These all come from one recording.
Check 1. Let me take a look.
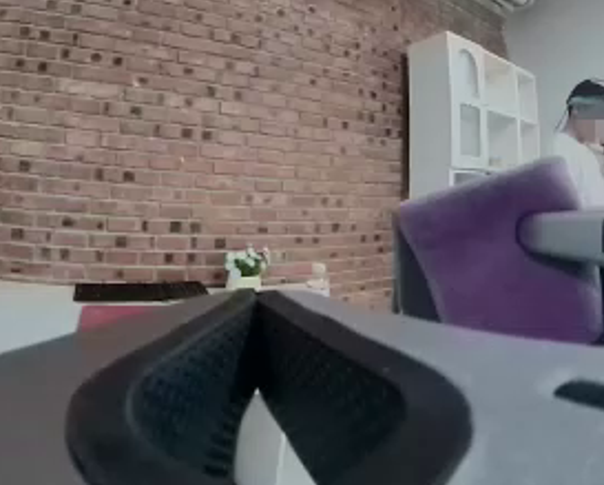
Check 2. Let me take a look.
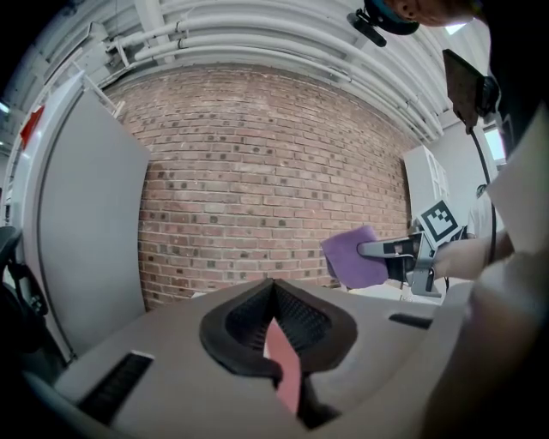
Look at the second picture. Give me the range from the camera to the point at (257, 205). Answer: 67.8 cm
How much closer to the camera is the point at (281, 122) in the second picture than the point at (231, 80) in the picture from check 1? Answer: 43.4 cm
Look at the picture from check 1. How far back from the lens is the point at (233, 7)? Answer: 109.6 cm
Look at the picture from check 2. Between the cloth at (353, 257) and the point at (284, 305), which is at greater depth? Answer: the cloth at (353, 257)
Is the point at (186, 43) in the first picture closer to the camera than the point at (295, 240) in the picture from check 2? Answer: no
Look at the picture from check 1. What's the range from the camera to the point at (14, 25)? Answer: 70.8 cm
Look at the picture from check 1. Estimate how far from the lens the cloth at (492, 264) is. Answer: 23.2 cm
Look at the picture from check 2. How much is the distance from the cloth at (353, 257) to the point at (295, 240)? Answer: 47.5 cm
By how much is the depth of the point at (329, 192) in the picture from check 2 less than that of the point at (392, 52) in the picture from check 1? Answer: 80.6 cm
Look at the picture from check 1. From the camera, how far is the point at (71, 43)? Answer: 83.3 cm
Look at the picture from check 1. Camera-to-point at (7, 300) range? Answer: 80.0 cm
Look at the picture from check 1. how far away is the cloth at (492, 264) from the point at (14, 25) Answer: 138.8 cm
